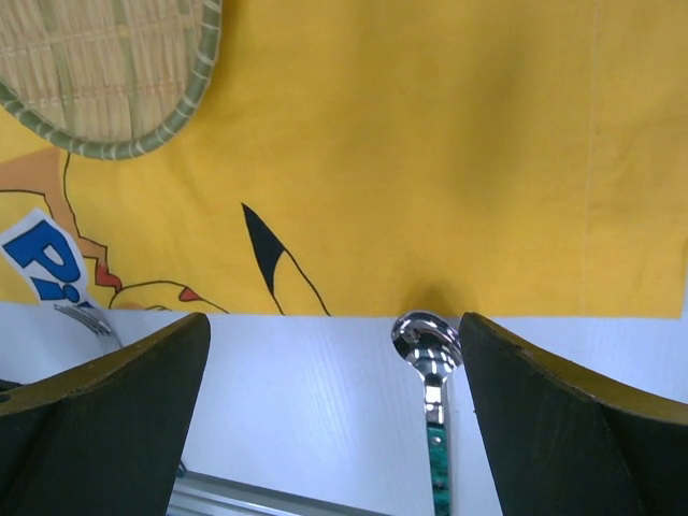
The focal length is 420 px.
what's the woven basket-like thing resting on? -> It's resting on the yellow cloth.
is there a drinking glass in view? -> No, there's no drinking glass in view.
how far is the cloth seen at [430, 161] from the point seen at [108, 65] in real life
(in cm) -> 17.6 centimeters.
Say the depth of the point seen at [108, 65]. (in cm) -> 21.9 centimeters.
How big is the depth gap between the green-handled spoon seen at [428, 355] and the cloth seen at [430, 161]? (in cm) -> 3.5 centimeters.
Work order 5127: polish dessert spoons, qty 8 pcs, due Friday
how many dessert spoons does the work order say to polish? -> The work order says to polish 8 pcs.
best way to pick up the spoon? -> Grip it by the handle.
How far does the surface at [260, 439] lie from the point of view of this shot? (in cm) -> 35.7 centimeters.
